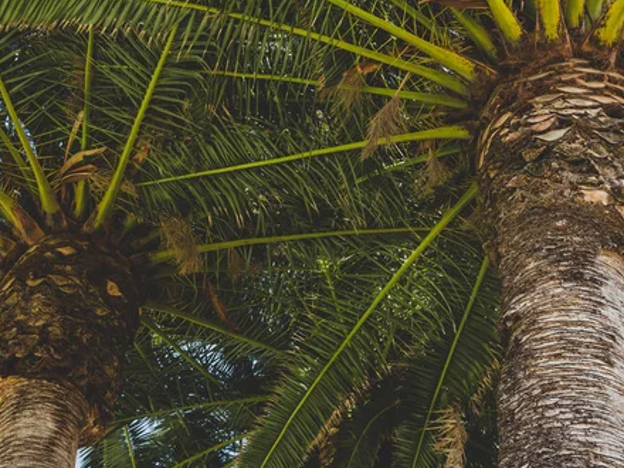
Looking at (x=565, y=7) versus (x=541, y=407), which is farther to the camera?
(x=565, y=7)

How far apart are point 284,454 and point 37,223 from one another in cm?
234

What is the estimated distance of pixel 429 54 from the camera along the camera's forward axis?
7634 mm

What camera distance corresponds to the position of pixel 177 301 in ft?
32.0

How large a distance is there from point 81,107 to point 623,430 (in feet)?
15.9

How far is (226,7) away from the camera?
7946mm

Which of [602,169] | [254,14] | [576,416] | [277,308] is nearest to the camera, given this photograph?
[576,416]

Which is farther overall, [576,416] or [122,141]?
[122,141]

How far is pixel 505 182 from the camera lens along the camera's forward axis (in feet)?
22.4

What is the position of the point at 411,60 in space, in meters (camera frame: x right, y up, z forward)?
(0.62, 1.09, 8.03)

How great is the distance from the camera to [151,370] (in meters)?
10.8

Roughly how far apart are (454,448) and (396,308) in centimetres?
165

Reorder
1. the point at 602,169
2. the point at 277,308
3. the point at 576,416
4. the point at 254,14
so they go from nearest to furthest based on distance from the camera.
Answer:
the point at 576,416
the point at 602,169
the point at 254,14
the point at 277,308

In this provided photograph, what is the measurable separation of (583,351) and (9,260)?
4.36 metres

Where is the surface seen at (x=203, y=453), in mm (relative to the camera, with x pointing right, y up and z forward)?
(-908, -1833, 10775)

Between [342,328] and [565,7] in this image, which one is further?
[342,328]

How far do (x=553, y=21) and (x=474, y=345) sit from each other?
3238 mm

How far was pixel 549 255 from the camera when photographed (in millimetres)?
6268

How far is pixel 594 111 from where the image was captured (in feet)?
22.4

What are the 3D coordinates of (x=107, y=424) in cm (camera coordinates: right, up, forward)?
(-136, -126, 852)

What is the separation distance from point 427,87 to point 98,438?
3188 mm

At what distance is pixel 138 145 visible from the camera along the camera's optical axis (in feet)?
28.6

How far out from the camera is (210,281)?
1007cm
